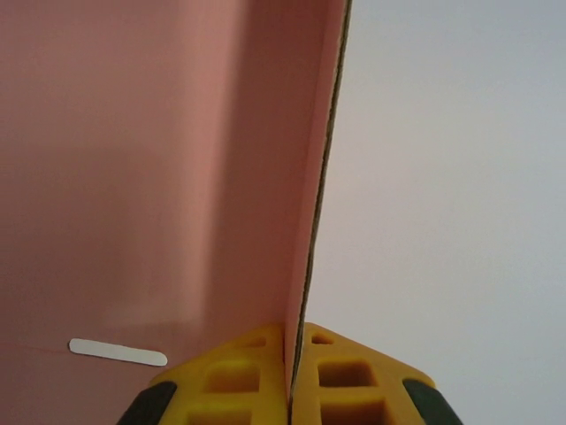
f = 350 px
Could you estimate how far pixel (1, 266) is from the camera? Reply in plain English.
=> Roughly 117 mm.
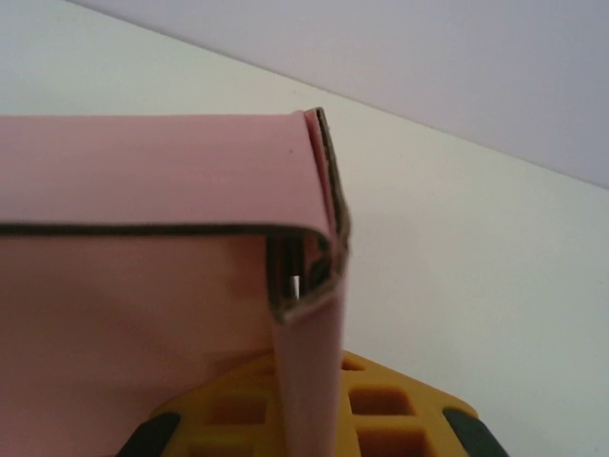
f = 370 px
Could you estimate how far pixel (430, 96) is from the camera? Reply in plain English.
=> Roughly 413 mm.
